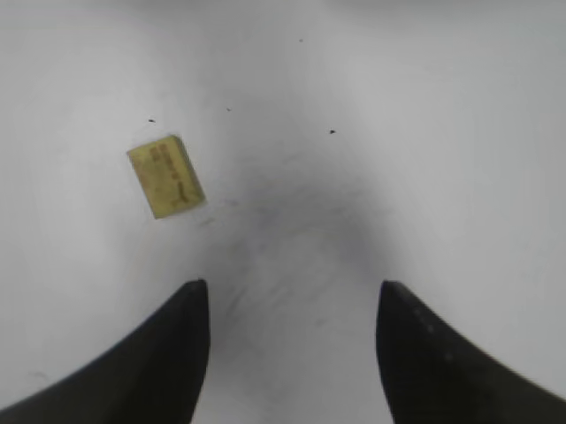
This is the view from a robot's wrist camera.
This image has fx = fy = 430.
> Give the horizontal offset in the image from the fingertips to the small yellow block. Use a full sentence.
The sideways correction needed to align the end effector with the small yellow block is 5.4 centimeters left.
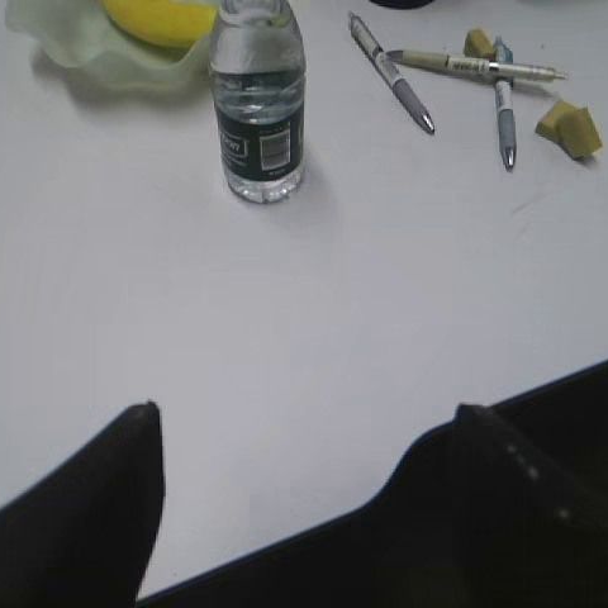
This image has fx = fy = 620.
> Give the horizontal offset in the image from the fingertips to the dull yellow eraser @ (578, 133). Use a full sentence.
The sideways correction needed to align the end effector with the dull yellow eraser @ (578, 133) is 20.0 centimeters right.
